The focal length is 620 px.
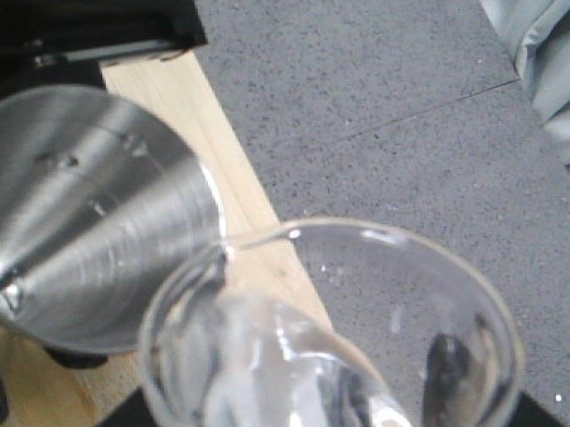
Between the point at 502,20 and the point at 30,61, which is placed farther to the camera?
the point at 502,20

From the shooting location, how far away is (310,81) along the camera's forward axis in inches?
14.79

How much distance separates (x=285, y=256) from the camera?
0.15 metres

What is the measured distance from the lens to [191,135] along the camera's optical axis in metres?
0.29

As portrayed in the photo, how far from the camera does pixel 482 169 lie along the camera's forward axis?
0.45 meters

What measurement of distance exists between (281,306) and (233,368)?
0.03 metres

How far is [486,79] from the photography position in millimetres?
496

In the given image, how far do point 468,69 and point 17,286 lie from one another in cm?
43.7

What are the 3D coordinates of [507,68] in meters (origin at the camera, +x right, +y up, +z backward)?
(0.192, 0.125, -0.523)

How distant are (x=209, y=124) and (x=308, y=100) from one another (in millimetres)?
91

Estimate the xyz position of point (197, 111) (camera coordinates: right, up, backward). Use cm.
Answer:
(-4.1, 4.8, -29.4)

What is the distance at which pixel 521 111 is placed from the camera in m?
0.51

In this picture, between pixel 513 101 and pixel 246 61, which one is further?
pixel 513 101

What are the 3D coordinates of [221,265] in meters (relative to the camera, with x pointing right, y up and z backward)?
(-0.012, -0.010, -0.116)

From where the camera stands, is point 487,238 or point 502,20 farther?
point 502,20

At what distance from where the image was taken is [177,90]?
293mm

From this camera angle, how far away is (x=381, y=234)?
17.8 centimetres

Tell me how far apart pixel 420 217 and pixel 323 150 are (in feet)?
0.27

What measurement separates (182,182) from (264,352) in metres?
0.04

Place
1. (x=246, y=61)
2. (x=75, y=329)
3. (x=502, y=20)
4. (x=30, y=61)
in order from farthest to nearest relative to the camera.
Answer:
(x=502, y=20) → (x=246, y=61) → (x=30, y=61) → (x=75, y=329)

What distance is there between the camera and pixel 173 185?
0.12 m

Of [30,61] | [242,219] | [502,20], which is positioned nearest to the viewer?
[30,61]

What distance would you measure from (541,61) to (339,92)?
0.780 feet
